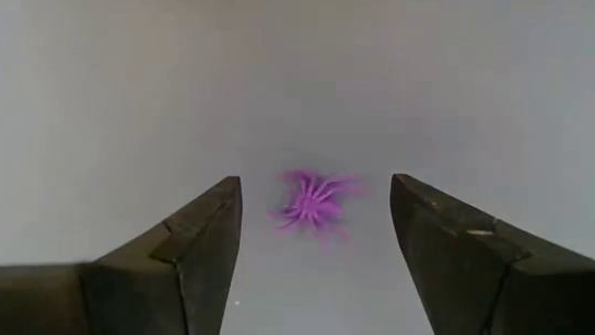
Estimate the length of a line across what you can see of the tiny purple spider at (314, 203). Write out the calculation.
Physical size ≈ 1.8 cm
Opposite edges: (311, 226), (319, 176)
Size in the image = √((319 − 311)² + (226 − 176)²) = 51 px
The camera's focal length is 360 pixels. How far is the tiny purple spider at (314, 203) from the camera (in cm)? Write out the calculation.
Distance from the camera = focal length × physical size / size in the image = 360 × 1.8 / 51 = 12.7 cm
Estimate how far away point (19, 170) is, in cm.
13.1
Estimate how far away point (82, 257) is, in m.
0.135
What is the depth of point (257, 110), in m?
0.123
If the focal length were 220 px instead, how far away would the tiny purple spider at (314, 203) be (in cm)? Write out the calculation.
Distance from the camera = focal length × physical size / size in the image = 220 × 1.8 / 51 = 7.8 cm
